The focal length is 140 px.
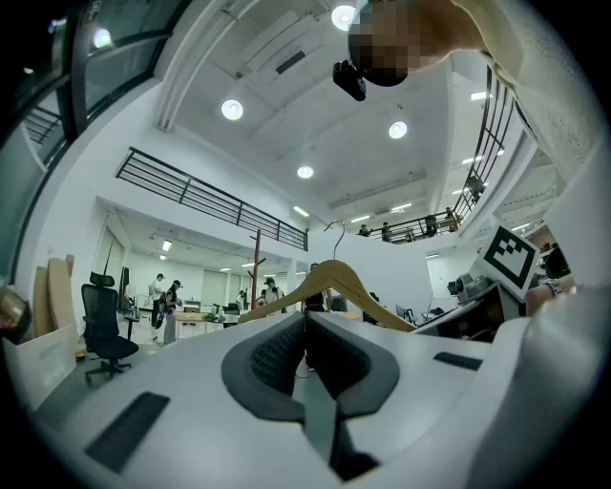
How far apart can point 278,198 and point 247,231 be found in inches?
99.90

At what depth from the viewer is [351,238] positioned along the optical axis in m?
5.21

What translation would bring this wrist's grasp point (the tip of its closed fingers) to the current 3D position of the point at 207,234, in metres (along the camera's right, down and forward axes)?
(-2.345, -0.293, 2.899)

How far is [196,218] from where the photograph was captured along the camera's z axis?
2834 mm

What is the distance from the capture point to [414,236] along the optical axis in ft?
18.18

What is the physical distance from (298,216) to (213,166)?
4.44 metres

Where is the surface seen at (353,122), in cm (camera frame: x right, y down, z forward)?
(150.1, -391.1, 368.5)

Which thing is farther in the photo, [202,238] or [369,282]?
[369,282]

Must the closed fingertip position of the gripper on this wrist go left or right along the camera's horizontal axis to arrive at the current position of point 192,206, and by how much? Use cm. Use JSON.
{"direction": "left", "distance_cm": 278.0}

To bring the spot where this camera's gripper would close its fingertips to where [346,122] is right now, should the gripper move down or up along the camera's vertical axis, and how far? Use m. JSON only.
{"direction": "up", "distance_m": 3.959}

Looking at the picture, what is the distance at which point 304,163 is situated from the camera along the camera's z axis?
17.290ft

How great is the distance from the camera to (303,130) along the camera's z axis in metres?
4.01

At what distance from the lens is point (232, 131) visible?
12.277 feet

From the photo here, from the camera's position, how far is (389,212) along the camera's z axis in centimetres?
743.6

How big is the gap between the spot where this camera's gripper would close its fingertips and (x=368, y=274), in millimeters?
4997

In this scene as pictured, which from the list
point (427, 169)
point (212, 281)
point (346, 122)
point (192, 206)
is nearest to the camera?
point (192, 206)

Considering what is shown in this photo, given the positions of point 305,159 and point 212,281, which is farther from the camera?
point 212,281

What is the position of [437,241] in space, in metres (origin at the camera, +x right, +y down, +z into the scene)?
(4.192, -0.111, 3.687)

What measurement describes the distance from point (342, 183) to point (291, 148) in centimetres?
276.2

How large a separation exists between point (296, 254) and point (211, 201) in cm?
347.0

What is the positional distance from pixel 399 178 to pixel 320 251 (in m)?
4.98

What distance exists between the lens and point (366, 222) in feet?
27.04

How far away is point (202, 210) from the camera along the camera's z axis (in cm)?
312.7

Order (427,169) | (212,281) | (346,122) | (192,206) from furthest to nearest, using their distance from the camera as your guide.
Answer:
(212,281), (427,169), (346,122), (192,206)

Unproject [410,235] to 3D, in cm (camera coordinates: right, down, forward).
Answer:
(457.3, -40.4, 552.8)

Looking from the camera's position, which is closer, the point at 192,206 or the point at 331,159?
the point at 192,206

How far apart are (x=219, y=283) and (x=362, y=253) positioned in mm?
7764
